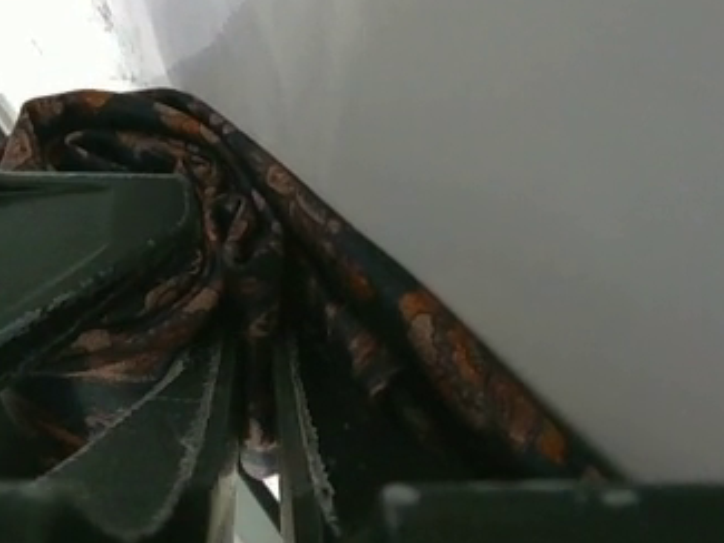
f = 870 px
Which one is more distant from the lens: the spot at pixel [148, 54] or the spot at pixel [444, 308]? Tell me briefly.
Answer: The spot at pixel [148, 54], I'd say.
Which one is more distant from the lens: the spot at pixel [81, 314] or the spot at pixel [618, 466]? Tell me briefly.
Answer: The spot at pixel [81, 314], I'd say.
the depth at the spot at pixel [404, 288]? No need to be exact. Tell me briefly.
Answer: 10 centimeters.
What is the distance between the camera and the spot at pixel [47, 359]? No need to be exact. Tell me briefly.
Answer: Roughly 12 centimeters.
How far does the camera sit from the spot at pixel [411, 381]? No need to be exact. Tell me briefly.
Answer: The camera is 10 centimeters from the spot at pixel [411, 381].
